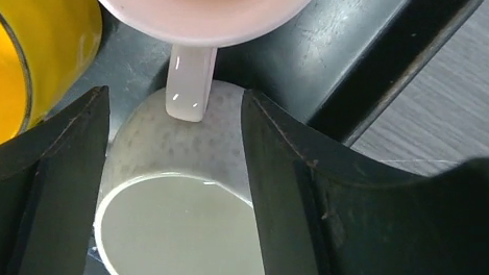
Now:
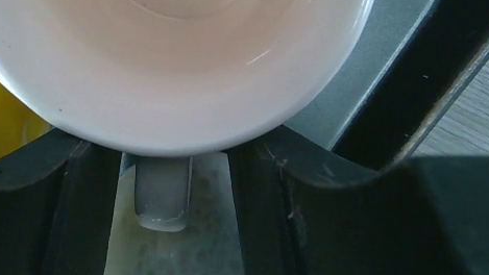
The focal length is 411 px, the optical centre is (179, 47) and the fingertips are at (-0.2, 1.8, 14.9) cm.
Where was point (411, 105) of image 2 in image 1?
[398, 58]
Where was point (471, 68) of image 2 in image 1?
[451, 27]
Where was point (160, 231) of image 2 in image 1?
[181, 120]
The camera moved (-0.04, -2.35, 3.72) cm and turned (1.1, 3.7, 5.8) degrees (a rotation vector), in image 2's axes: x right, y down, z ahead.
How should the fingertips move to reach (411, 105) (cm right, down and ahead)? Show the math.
Same point in image 1: (398, 58)
Lens distortion: small
With the camera's turn undone = (398, 58) rotated by (-1.1, -3.7, -5.8) degrees = (365, 45)
Disparity in y = 45 - 105 = -60 px
Pixels from centre = 45 - 47 = -2 px
Depth = (focal length * move down - pixels from centre * move ahead) / disparity = (411 * (-2.35) - (-2) * 3.72) / (-60) = (-965.85 - (-7.44)) / (-60) = -958.41 / (-60) = 16.0 cm
Right of the camera = (x - centre x) * depth / focal length = (411 - 179) * 16.0 / 411 = 9.0 cm
Down from the camera = (y - centre y) * depth / focal length = (105 - 47) * 16.0 / 411 = 2.3 cm
From the fingertips = (right, down, depth) - fingertips = (9.0, 2.3, 16.0) - (-0.2, 1.8, 14.9) = (9.2, 0.5, 1.1) cm
Between the fingers? no
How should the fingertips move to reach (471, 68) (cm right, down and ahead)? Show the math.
Same point in image 1: (451, 27)
Lens distortion: small
With the camera's turn undone = (451, 27) rotated by (-1.1, -3.7, -5.8) degrees = (411, 11)
Disparity in x = 411 - 471 = -60 px
Pixels from centre = 411 - 179 = 232 px
Depth = (focal length * move right - pixels from centre * move ahead) / disparity = (411 * (-0.04) - 232 * 3.72) / (-60) = (-16.44 - 863.04) / (-60) = -879.48 / (-60) = 14.7 cm
Right of the camera ≈ 10.6 cm
Down from the camera ≈ 0.8 cm
From the fingertips = (right, down, depth) - fingertips = (10.6, 0.8, 14.7) - (-0.2, 1.8, 14.9) = (10.8, -1.0, -0.2) cm
Between the fingers? no
